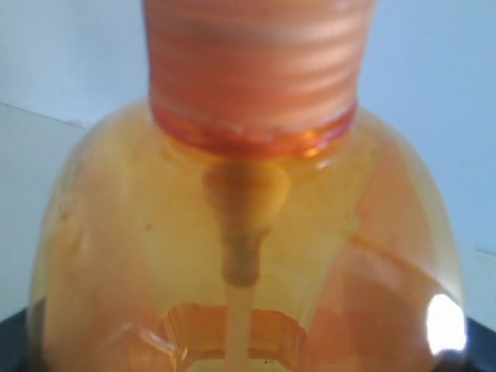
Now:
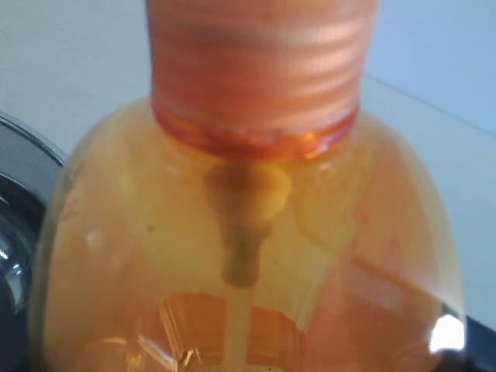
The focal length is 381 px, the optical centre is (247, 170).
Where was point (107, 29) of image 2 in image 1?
[16, 192]
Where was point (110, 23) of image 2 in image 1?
[20, 185]
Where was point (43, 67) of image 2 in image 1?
out of view
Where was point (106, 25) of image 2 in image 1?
[15, 189]
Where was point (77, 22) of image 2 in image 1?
out of view
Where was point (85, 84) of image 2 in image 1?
out of view
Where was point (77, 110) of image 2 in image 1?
out of view
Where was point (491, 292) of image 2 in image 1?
out of view
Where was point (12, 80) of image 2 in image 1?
out of view
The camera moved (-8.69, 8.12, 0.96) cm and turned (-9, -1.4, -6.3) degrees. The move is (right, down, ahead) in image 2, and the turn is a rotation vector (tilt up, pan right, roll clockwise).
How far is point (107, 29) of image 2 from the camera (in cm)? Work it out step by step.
Match in image 1: (16, 192)
Lens distortion: small
Corrected for the turn = (16, 192) rotated by (9, 1.4, 6.3) degrees = (29, 107)
Shift in x = 29 - 107 = -78 px
Pixels from centre = 29 - 247 = -218 px
Depth = (focal length · move right - pixels from centre · move ahead) / shift = (381 · (-8.69) - (-218) · 0.96) / (-78) = (-3310.89 - (-209.28)) / (-78) = -3101.61 / (-78) = 39.8 cm
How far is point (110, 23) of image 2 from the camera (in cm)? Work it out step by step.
Match in image 1: (20, 185)
Lens distortion: small
Corrected for the turn = (20, 185) rotated by (9, 1.4, 6.3) degrees = (33, 101)
Shift in y = 101 - 23 = 78 px
Pixels from centre = 101 - 170 = -69 px
Depth = (focal length · move down - pixels from centre · move ahead) / shift = (381 · 8.12 - (-69) · 0.96) / 78 = (3093.72 - (-66.24)) / 78 = 3159.96 / 78 = 40.5 cm
